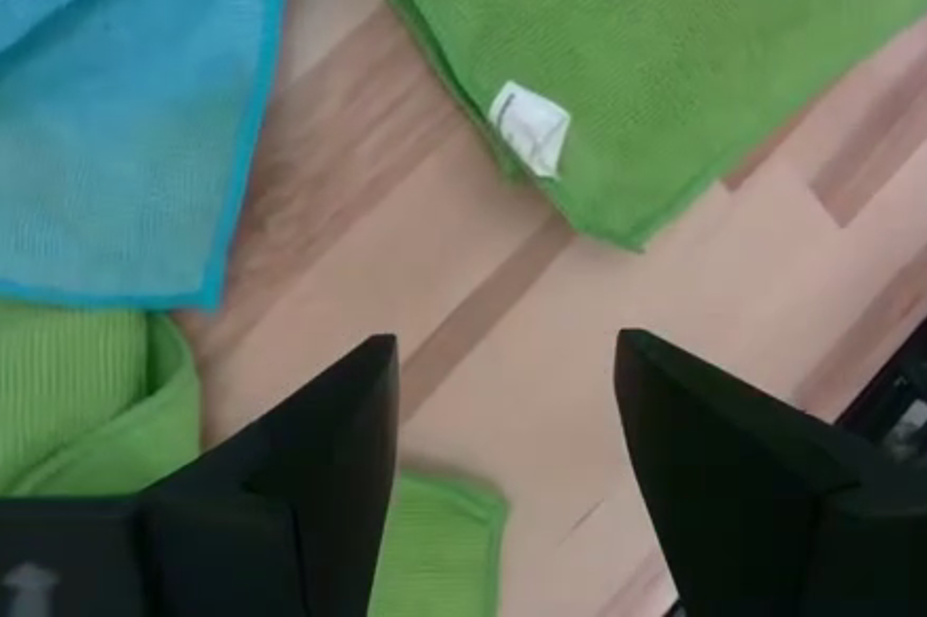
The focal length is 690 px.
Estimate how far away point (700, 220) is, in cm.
25.0
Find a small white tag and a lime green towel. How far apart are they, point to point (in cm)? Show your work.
Small white tag: at (531, 121), depth ~ 20.5 cm
Lime green towel: at (438, 582), depth ~ 22.5 cm
Gap in the image plane ~ 15.1 cm
Depth gap = 22.5 - 20.5 = 2.0 cm
Total distance = sqrt(gap in the image plane**2 + depth gap**2) = sqrt(15.1**2 + 2.0**2) = 15.2 cm
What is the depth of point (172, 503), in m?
0.04
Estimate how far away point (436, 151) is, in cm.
22.7
